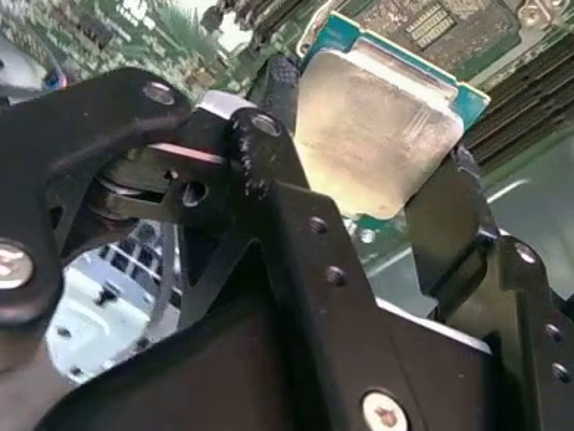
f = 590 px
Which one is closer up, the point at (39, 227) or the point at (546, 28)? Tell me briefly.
The point at (39, 227) is closest.
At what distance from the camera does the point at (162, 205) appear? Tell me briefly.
0.105 m, roughly.
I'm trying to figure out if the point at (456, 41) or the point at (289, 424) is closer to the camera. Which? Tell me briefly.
It looks like the point at (289, 424) is nearer.
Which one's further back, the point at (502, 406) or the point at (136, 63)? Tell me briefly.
That would be the point at (136, 63).
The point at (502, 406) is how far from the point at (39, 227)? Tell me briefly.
0.065 m
